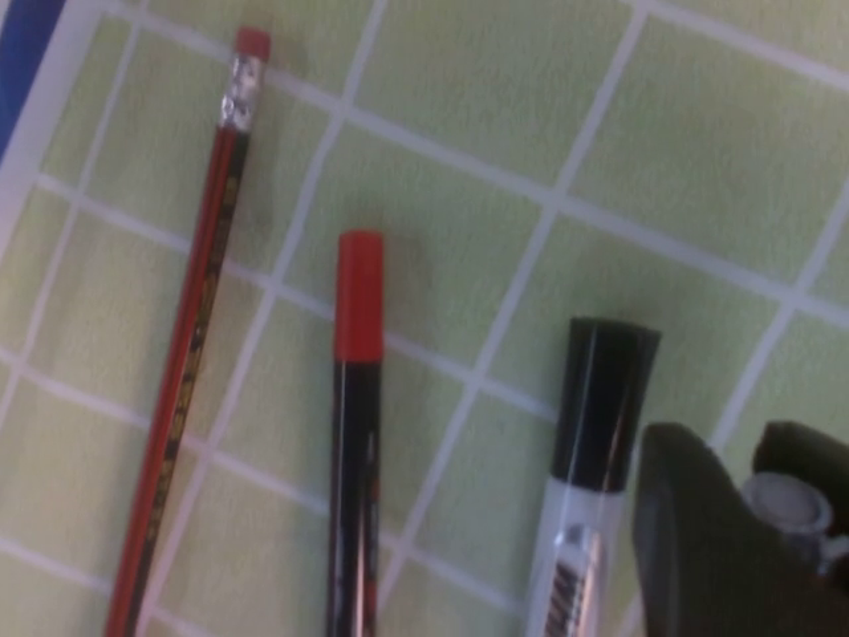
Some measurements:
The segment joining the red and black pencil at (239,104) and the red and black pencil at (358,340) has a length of 0.055 m.
